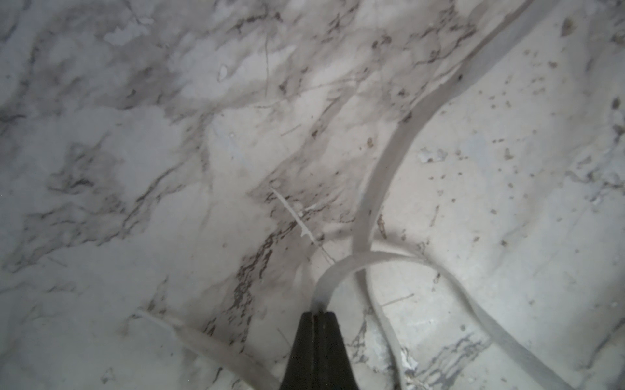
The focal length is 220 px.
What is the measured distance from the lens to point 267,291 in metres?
0.100

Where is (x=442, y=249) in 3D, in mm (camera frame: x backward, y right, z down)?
(-98, 57, 21)

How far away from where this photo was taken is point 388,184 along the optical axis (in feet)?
0.315

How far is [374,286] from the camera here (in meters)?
0.099

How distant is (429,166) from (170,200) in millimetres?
115

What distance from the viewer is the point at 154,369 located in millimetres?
102

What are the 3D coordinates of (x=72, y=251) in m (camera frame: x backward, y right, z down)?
(-0.099, -0.111, 0.022)

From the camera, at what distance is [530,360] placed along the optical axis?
0.331ft

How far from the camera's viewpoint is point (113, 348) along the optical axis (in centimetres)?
10.2

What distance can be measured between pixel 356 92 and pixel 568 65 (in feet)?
0.292

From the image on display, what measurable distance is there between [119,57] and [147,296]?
0.099 metres

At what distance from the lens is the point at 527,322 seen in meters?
0.100

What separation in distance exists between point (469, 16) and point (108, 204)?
0.173m

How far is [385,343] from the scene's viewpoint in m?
0.101

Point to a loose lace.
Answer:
(341,267)
